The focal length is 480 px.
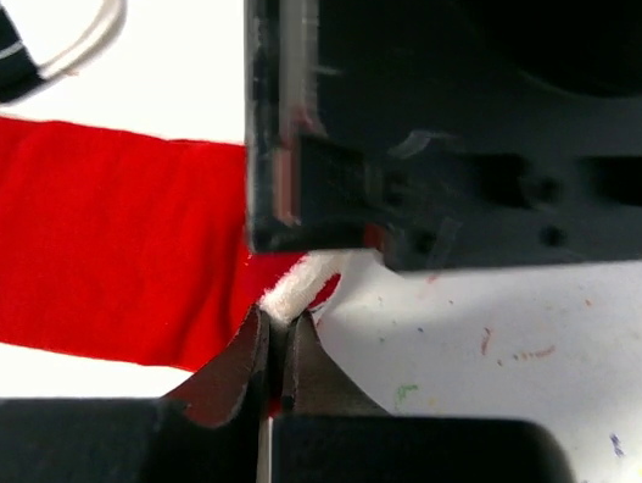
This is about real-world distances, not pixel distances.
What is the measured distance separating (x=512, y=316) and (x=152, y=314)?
0.119 metres

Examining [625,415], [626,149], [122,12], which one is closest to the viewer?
[626,149]

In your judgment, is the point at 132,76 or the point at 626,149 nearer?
the point at 626,149

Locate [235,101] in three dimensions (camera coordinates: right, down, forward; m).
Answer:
(-0.030, -0.049, 0.169)

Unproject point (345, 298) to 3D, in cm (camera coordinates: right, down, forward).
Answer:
(0.8, 1.9, 16.1)

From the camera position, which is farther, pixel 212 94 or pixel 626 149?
pixel 212 94

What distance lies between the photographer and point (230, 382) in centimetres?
8.4

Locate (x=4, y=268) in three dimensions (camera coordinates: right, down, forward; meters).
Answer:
(-0.111, 0.010, 0.162)

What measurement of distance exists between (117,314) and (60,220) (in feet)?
0.130

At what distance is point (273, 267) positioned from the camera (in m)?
0.154

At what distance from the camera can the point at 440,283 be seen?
160mm

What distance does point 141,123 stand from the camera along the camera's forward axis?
17.0cm

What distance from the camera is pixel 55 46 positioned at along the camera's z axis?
163 millimetres

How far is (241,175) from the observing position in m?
0.164

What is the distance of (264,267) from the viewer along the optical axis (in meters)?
0.156

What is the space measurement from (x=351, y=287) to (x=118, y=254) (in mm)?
80

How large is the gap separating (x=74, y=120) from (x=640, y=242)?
175 mm

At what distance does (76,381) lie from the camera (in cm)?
16.2

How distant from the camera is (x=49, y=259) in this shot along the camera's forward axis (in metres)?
0.162

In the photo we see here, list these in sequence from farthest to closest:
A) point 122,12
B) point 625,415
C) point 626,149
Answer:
point 122,12, point 625,415, point 626,149

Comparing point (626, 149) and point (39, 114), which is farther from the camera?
point (39, 114)

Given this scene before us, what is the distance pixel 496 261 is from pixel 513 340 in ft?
0.326

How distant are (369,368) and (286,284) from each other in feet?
0.151
